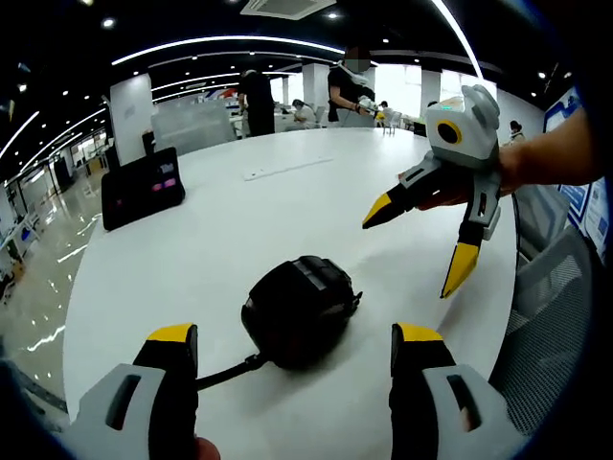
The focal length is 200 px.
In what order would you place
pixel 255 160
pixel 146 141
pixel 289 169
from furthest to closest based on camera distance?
pixel 146 141 → pixel 255 160 → pixel 289 169

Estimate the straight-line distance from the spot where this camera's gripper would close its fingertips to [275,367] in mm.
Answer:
76

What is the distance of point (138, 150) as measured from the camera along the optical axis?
332.8cm

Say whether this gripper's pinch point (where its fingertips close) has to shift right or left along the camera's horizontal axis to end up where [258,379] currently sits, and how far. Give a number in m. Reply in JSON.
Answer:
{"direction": "left", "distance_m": 0.041}

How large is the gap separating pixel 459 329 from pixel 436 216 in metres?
0.256

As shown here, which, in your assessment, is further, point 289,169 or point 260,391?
point 289,169

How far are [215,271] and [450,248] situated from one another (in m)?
0.361

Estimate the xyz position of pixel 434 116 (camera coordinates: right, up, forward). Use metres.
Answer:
(0.121, 0.106, 0.132)

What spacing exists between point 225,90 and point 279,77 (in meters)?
1.884

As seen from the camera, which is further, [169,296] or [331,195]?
[331,195]

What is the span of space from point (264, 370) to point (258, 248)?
0.561 ft

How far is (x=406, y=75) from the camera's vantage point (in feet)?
12.740

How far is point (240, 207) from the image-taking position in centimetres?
38.1

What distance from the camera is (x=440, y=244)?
278mm

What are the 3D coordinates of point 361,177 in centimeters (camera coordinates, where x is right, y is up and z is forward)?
(15.7, 14.4, 50.2)

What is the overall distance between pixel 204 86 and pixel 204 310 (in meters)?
7.188

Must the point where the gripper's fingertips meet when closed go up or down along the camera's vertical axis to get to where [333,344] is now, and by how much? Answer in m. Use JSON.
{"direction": "down", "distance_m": 0.047}

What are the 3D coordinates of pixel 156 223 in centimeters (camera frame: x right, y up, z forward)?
(-30.1, 1.9, 34.4)

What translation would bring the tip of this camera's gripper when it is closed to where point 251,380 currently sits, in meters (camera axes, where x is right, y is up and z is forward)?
(-0.047, -0.071, 0.023)

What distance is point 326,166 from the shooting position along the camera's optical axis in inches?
22.62

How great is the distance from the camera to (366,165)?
0.595m

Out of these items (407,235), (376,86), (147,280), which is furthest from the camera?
(376,86)

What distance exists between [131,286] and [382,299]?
347mm

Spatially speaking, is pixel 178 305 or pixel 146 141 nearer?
pixel 178 305

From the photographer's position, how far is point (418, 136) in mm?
1398

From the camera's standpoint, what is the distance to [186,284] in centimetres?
22.7

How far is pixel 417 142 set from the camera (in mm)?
1119
